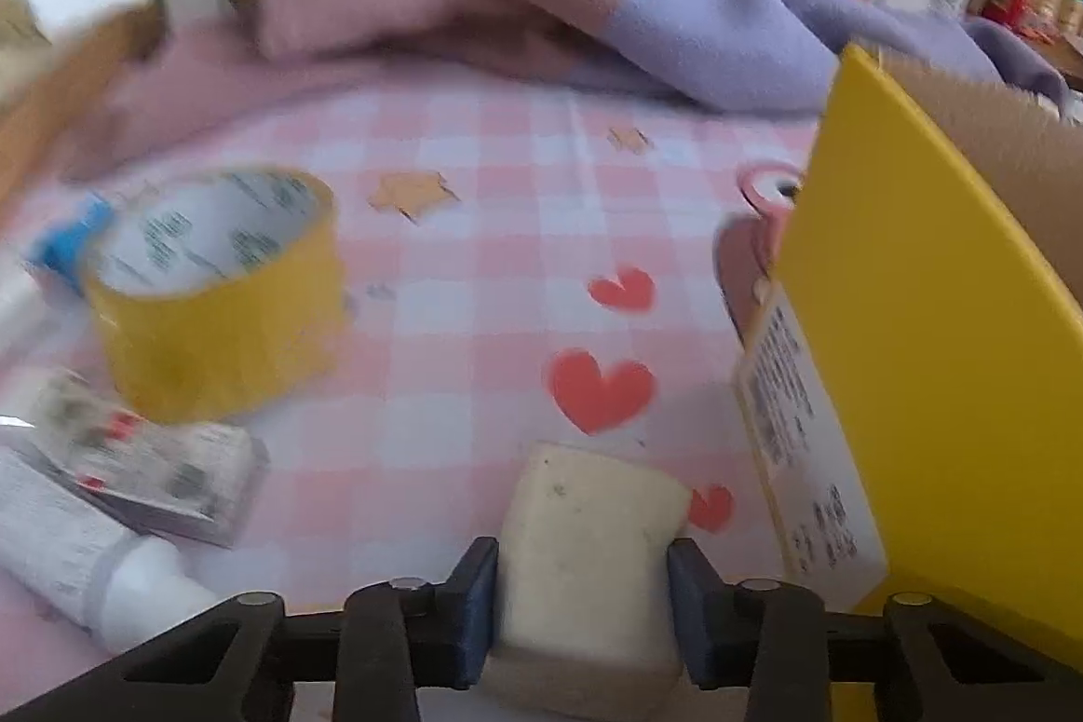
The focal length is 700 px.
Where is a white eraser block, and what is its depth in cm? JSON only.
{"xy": [589, 563], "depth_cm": 12.7}
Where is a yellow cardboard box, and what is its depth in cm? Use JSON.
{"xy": [976, 375], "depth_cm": 10.3}
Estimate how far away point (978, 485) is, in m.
0.10
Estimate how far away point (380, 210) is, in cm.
26.7
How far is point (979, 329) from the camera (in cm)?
10.2
